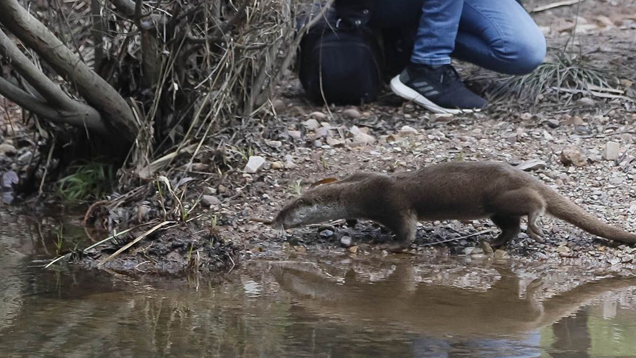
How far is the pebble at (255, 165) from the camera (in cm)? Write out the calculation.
Edge pixels: (243, 171), (264, 158)
Physical span ~ 14.1 cm
Span in pixels = sqrt((264 - 243)**2 + (171 - 158)**2) = 25 px
Focal length ~ 1830 px
Depth = focal length * physical span / span in pixels = 1830 * 14.1 / 25 = 1032.1 cm
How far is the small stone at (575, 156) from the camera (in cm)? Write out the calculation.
Edge pixels: (560, 160), (586, 160)
Physical span ~ 13.7 cm
Span in pixels = 586 - 560 = 26 px
Depth = focal length * physical span / span in pixels = 1830 * 13.7 / 26 = 964.3 cm
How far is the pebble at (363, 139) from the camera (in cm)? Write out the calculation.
Edge pixels: (353, 136), (374, 142)
Physical span ~ 12.9 cm
Span in pixels = sqrt((374 - 353)**2 + (142 - 136)**2) = 22 px
Depth = focal length * physical span / span in pixels = 1830 * 12.9 / 22 = 1073.0 cm
